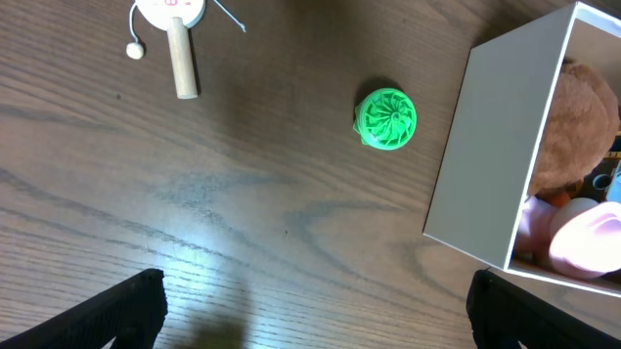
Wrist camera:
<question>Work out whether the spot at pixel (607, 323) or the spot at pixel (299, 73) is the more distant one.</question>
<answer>The spot at pixel (607, 323) is further away.</answer>
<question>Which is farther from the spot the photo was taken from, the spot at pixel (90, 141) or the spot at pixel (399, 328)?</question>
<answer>The spot at pixel (399, 328) sits farther back.</answer>
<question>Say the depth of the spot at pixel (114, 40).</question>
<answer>Maybe 24.2 centimeters.</answer>
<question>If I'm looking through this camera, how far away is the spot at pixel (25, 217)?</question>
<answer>23.8 centimeters from the camera.</answer>
